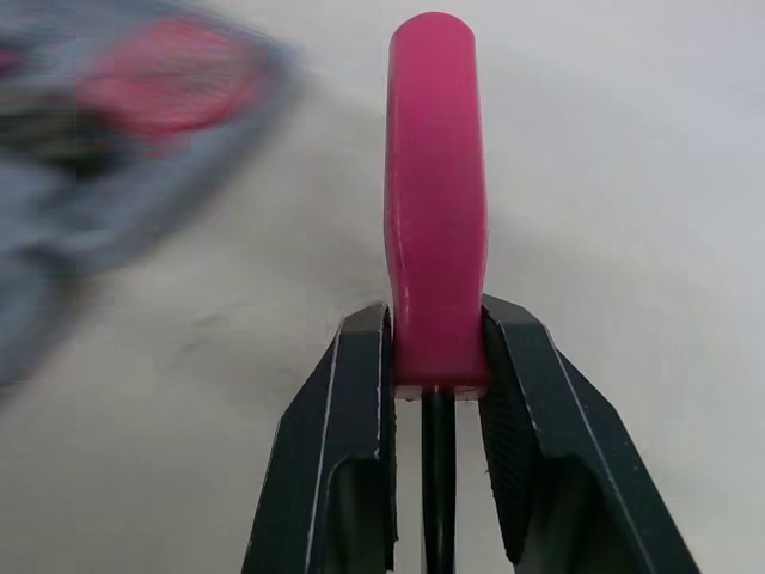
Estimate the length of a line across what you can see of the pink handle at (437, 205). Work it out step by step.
True span ~ 1.9 cm
Edge pixels: (385, 206), (485, 205)
Apparent span = sqrt((485 - 385)**2 + (206 - 205)**2) = 100 px
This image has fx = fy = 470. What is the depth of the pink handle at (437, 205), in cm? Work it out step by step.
Distance = focal length * true span / apparent span = 470 * 1.9 / 100 = 8.9 cm
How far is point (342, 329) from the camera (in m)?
0.079
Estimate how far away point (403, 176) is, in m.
0.090
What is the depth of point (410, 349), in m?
0.079
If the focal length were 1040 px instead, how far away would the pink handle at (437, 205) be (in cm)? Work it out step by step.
Distance = focal length * true span / apparent span = 1040 * 1.9 / 100 = 19.8 cm
